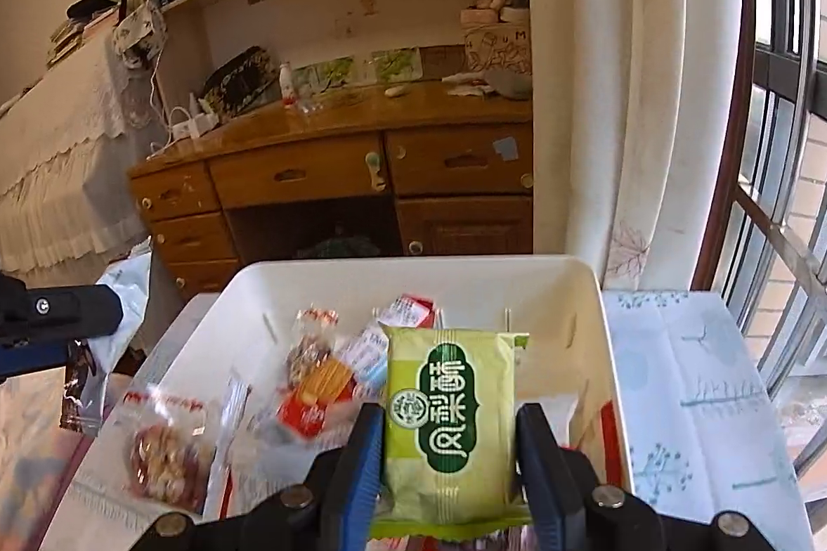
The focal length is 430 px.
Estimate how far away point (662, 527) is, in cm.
6.4
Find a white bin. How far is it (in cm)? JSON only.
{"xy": [548, 298], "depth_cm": 34.9}
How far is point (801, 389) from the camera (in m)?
0.88
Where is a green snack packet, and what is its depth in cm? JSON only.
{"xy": [450, 381], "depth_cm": 10.9}
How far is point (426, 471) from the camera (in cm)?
10.2
